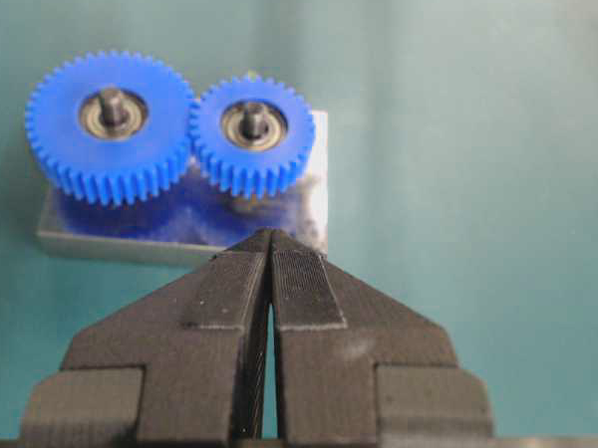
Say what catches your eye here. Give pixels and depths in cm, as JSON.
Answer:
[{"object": "small gear", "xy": [254, 135], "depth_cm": 29.8}]

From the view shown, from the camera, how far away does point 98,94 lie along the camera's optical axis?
307mm

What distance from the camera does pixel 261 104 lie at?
0.977 feet

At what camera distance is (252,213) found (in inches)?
12.93

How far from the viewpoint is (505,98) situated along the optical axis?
0.426 metres

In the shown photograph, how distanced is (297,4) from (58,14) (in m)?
0.164

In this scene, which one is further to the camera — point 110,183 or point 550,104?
point 550,104

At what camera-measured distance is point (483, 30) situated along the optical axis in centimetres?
46.0

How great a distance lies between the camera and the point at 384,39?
1.451 ft

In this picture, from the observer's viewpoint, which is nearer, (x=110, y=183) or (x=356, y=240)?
(x=110, y=183)

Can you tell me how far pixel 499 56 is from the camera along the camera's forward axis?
17.60 inches

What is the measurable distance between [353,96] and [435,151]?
64mm

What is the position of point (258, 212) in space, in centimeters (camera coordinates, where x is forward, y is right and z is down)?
(32.9, -2.1, -0.6)

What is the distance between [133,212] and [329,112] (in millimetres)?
147

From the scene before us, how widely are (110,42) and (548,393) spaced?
1.094 feet

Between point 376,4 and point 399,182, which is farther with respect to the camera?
point 376,4

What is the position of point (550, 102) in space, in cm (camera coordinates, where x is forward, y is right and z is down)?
(42.9, 16.9, -8.2)

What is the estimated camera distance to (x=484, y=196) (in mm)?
380
